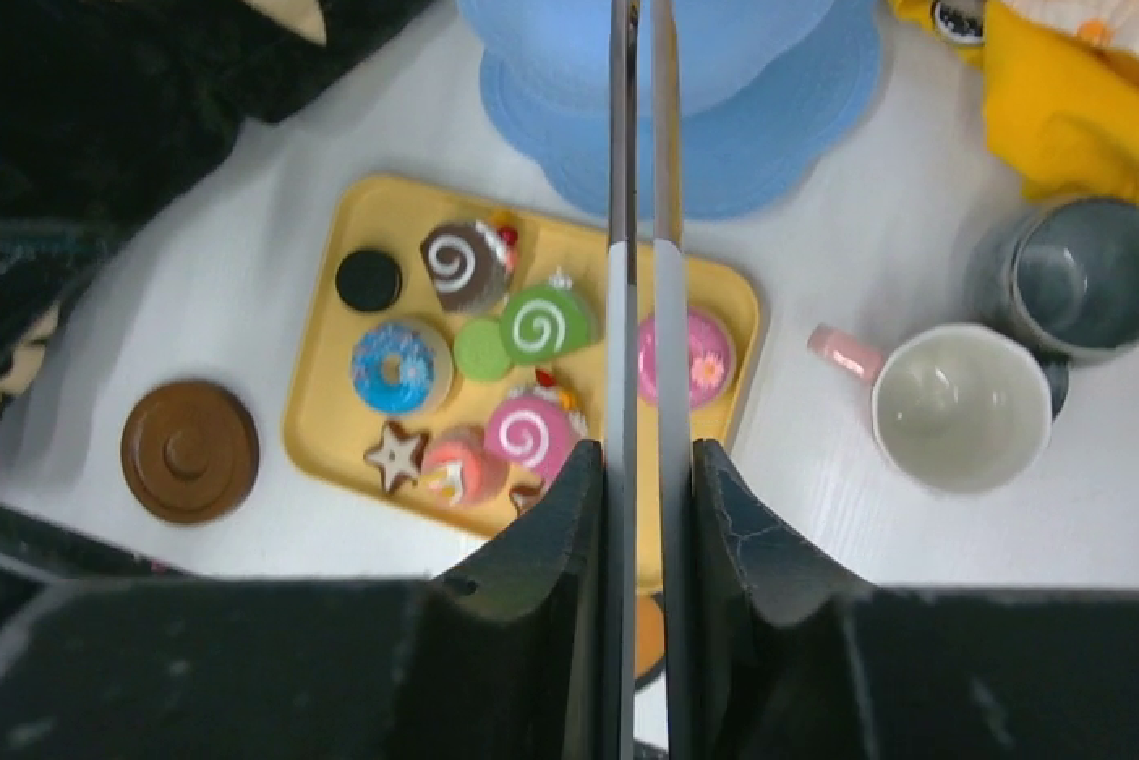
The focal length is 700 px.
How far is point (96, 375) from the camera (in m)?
0.54
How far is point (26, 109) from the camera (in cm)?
39.0
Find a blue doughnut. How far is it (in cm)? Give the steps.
Position in the image: (392, 342)
Edge pixels: (397, 321), (402, 413)
Apparent size = sqrt((402 - 397)**2 + (413 - 321)**2) = 92 px
Actual size ~ 6.1 cm
Distance = focal length * actual size / apparent size = 700 * 6.1 / 92 = 46.4 cm
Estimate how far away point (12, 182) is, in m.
0.35
